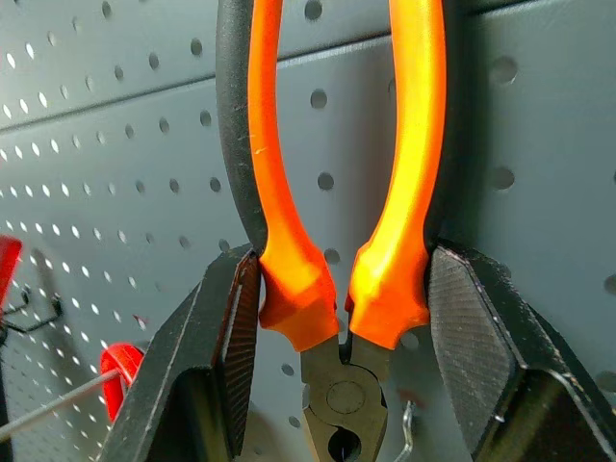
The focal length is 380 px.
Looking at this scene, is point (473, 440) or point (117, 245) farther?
point (117, 245)

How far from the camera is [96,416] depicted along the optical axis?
265 millimetres

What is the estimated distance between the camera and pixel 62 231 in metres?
0.221

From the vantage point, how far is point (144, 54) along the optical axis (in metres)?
0.147

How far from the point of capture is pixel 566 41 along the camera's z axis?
0.266 ft

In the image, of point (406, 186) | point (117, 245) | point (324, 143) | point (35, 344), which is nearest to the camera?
point (406, 186)

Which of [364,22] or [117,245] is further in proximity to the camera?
[117,245]

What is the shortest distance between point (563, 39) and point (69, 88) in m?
0.197

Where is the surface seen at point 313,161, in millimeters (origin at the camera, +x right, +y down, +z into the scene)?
(3, -21, 121)

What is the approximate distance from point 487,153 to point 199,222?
10.8cm

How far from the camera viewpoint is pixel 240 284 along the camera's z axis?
7.8 cm

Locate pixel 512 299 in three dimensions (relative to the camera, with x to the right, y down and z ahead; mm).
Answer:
(38, 14, 68)

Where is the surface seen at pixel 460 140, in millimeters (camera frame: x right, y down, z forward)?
(35, -19, 85)

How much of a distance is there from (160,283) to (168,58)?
9.9 centimetres

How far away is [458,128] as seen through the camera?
0.275ft

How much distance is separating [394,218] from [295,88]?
0.057 metres

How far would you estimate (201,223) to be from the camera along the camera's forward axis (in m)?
0.153

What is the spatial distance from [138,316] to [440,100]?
0.182 metres

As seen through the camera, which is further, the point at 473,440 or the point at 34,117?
the point at 34,117

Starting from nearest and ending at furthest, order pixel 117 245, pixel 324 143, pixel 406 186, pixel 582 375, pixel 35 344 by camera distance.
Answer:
pixel 582 375 < pixel 406 186 < pixel 324 143 < pixel 117 245 < pixel 35 344

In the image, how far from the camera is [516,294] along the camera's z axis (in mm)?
70

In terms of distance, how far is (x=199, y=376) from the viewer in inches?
2.39

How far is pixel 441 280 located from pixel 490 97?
4.5 cm
